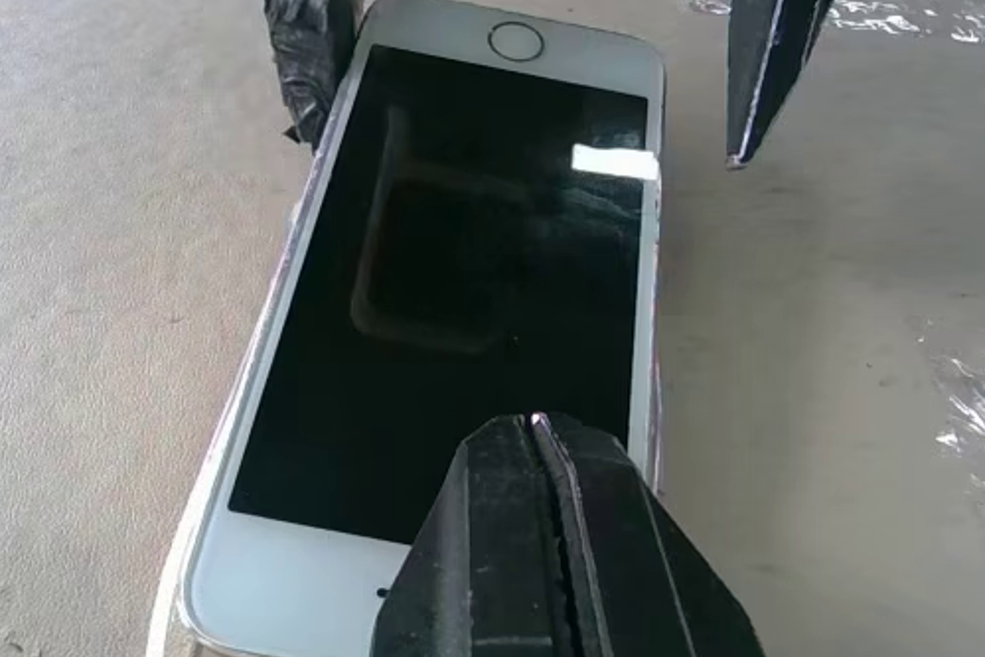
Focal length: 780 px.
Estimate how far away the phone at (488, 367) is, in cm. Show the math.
Actual size ≈ 6.0 cm
Edge pixels: (271, 289), (653, 427)
Size in the image = √((653 - 271)² + (427 - 289)²) = 406 px
Depth = focal length · actual size / size in the image = 780 · 6.0 / 406 = 11.5 cm
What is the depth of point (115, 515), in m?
0.105
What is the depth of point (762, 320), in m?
0.137
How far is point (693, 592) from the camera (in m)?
0.063
